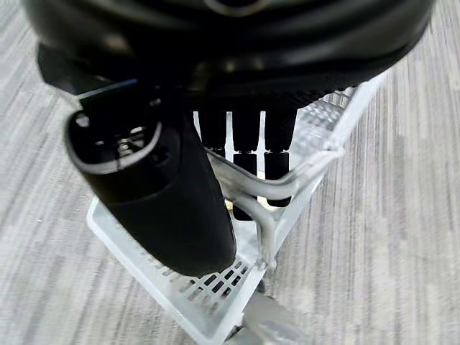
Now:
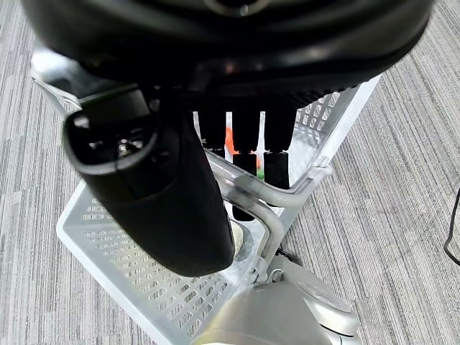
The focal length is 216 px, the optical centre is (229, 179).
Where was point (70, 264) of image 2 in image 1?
hidden
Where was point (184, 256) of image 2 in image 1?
on the gripper
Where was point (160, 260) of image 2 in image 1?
on the gripper
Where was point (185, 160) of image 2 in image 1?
on the gripper
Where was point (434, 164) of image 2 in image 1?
out of view
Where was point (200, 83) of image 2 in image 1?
on the gripper
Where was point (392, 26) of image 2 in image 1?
on the gripper
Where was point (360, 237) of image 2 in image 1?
[385, 275]
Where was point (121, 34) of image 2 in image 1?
on the gripper
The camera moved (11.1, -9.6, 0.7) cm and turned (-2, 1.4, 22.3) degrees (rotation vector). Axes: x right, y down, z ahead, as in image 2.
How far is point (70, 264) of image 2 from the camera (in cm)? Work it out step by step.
Match in image 1: hidden, so can't triangulate
Estimated depth: about 70.8 cm
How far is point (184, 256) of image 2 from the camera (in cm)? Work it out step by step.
Match in image 1: it moves with the camera, so can't triangulate
Estimated depth: about 7.5 cm
